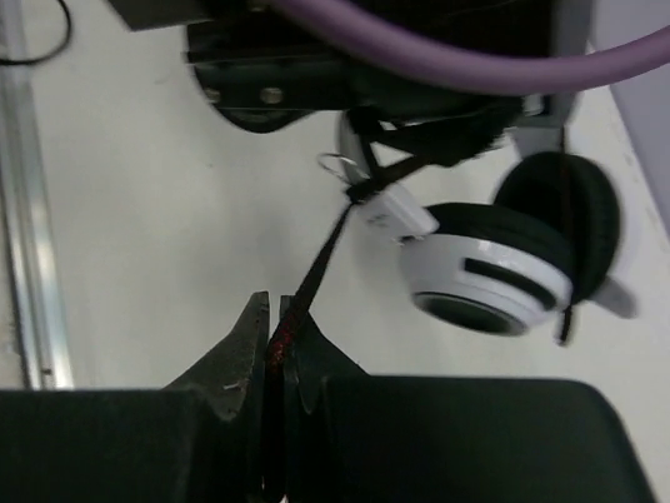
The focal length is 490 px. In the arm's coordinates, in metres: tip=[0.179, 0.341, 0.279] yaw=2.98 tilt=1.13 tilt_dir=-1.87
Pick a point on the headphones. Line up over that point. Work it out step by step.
Headphones: at (499, 268)
Going straight down, the gripper lands at: (177, 333)
Offset right in the picture ≈ 0.160 m
Offset up in the picture ≈ 0.028 m
Picture right, in the arm's axes = (cos(yaw), sin(yaw)) = (cos(2.98), sin(2.98)) = (-0.987, 0.161)
Picture up, in the arm's axes = (-sin(yaw), cos(yaw)) = (-0.161, -0.987)
Move = offset right * picture right + offset up * picture up = 0.160 * (-0.987, 0.161) + 0.028 * (-0.161, -0.987) = (-0.162, -0.002) m
Goal = tip + move = (0.179, 0.341) + (-0.162, -0.002) = (0.017, 0.339) m
Distance to move = sqrt((-0.162)^2 + (-0.002)^2) = 0.162 m
Lined up before moving (within 0.02 m)? 0.162 >= 0.02, so no
